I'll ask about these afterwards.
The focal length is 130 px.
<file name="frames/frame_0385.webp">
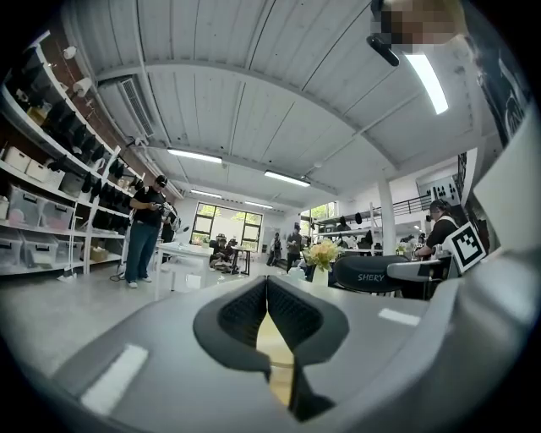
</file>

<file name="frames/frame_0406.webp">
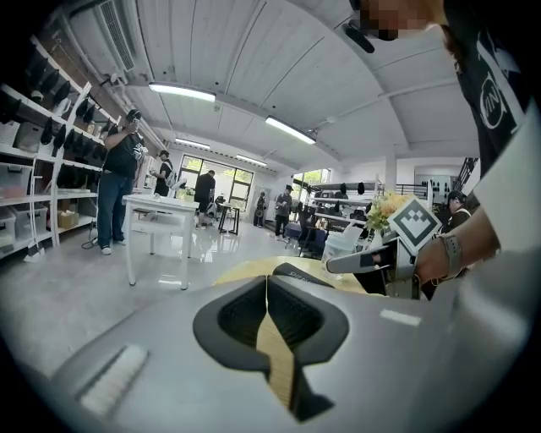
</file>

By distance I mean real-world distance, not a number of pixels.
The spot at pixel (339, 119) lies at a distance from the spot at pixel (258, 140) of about 2.48 meters.
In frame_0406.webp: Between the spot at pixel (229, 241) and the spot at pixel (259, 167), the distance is 3.81 meters.
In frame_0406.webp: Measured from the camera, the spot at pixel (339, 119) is 2.05 meters away.
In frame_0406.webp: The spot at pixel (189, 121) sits 2.86 meters from the camera.
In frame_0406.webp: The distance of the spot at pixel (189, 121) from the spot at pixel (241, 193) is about 3.32 meters.
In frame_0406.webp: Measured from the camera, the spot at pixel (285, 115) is 2.36 meters away.
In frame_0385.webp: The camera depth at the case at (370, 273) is 0.16 meters.
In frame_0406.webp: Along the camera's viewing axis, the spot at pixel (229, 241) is 2.87 meters out.
